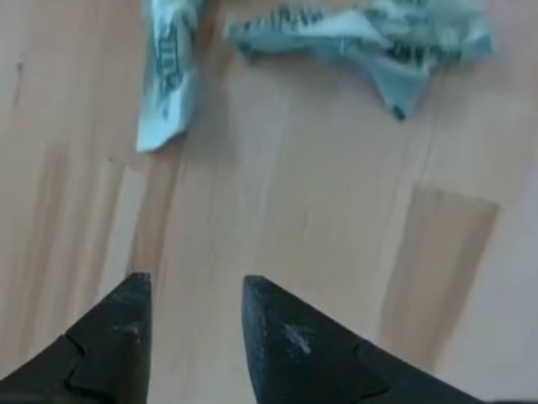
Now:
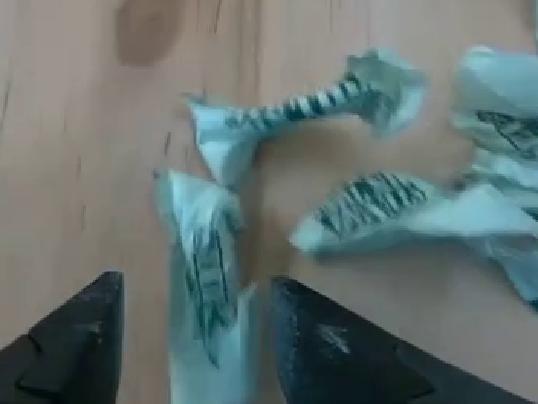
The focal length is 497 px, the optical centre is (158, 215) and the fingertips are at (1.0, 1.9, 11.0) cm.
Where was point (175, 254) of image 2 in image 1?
[149, 44]
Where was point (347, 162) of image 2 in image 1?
out of view
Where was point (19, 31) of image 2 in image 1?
out of view
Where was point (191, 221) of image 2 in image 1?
[160, 19]
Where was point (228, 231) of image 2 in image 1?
[185, 30]
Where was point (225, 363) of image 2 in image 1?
[171, 113]
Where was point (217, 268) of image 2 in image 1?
[173, 52]
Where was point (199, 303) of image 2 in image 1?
[161, 76]
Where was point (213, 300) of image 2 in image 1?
[169, 73]
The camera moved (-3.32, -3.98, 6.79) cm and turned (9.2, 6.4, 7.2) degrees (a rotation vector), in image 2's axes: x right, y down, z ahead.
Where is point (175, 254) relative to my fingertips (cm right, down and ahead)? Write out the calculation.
In image 1: (149, 44)
Lens distortion: small
With the camera's turn undone = (149, 44) rotated by (-9.2, -6.4, -7.2) degrees = (79, 134)
Parallax in y = 134 - 254 = -120 px
Pixels from centre = 134 - 215 = -81 px
Depth = (focal length * move down - pixels from centre * move ahead) / parallax = (497 * (-3.98) - (-81) * 6.79) / (-120) = (-1978.06 - (-549.99)) / (-120) = -1428.07 / (-120) = 11.9 cm
Right of the camera = (x - centre x) * depth / focal length = (175 - 158) * 11.9 / 497 = 0.4 cm
Down from the camera = (y - centre y) * depth / focal length = (254 - 215) * 11.9 / 497 = 0.9 cm
From the fingertips = (right, down, depth) - fingertips = (0.4, 0.9, 11.9) - (1.0, 1.9, 11.0) = (-0.6, -1.0, 0.9) cm
Would the fingertips close on that exact spot? maybe
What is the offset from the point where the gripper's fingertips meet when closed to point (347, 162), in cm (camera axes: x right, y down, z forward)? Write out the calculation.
In image 1: out of view, so can't triangulate
Depth ≈ 12.6 cm
Right of the camera = (x - centre x) * depth / focal length = (347 - 158) * 12.6 / 497 = 4.8 cm
Down from the camera = (y - centre y) * depth / focal length = (162 - 215) * 12.6 / 497 = -1.3 cm
From the fingertips = (right, down, depth) - fingertips = (4.8, -1.3, 12.6) - (1.0, 1.9, 11.0) = (3.8, -3.2, 1.6) cm
Would the fingertips close on that exact spot? no
